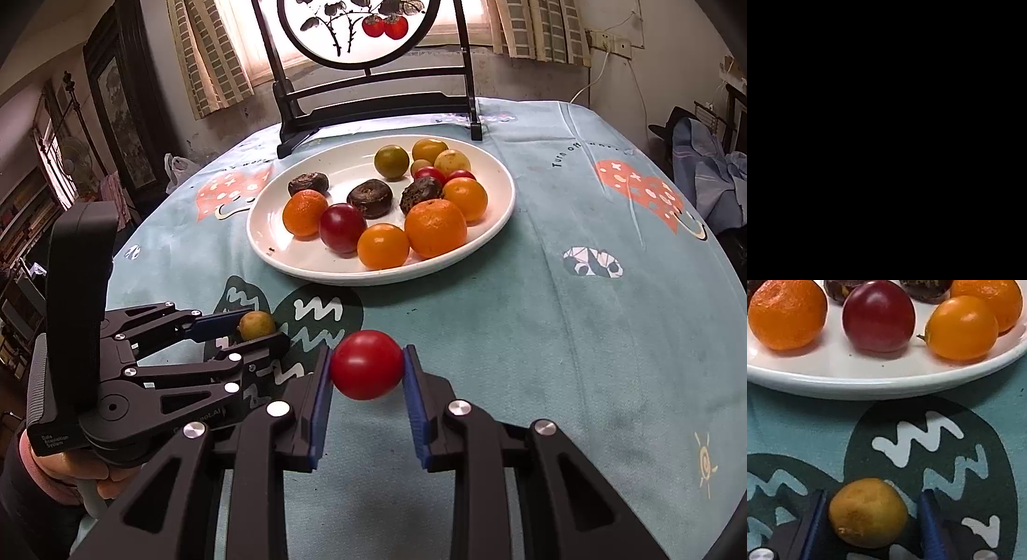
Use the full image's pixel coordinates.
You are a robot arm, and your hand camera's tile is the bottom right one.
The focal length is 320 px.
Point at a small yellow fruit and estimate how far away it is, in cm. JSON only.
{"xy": [867, 514], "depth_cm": 10.5}
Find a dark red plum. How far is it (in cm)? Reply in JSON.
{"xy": [878, 315], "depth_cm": 15.3}
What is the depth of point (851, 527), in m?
0.11
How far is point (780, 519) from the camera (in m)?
0.12
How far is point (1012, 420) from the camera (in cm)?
15.5
